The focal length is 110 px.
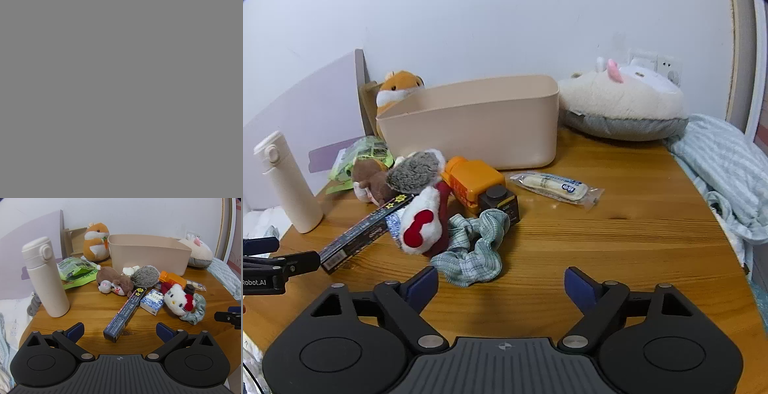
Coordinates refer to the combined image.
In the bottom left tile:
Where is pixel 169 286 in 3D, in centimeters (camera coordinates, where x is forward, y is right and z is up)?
(27.2, 12.9, 2.7)

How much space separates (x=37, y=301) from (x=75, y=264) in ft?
1.30

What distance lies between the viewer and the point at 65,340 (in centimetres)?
7.8

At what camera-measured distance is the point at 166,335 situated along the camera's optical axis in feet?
0.35

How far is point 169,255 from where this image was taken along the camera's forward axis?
30.7cm

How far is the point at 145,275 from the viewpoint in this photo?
27.9cm

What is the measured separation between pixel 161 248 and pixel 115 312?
0.729 feet

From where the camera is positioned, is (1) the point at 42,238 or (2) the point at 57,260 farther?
(2) the point at 57,260

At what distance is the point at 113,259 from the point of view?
32.7 centimetres

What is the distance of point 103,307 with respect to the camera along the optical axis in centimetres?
27.1

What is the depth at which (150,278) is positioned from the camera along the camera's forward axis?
0.920 ft

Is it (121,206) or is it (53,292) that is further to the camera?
(121,206)

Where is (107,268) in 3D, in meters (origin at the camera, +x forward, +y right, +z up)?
(0.288, -0.034, 0.075)

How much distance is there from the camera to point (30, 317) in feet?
1.82

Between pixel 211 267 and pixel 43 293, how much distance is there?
783 millimetres

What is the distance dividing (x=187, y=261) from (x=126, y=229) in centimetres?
41.7

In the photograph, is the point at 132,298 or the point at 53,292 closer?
the point at 53,292

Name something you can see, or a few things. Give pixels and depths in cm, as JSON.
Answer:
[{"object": "beige plastic container", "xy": [148, 256], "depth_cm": 30.6}, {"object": "tall cream flask", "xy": [45, 276], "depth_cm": 17.4}, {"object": "green packet", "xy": [75, 272], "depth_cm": 34.8}, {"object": "brown squirrel plush", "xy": [120, 284], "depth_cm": 27.6}, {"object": "round wooden table", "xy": [93, 309], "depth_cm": 26.6}, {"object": "long dark box", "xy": [125, 314], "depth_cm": 22.1}]
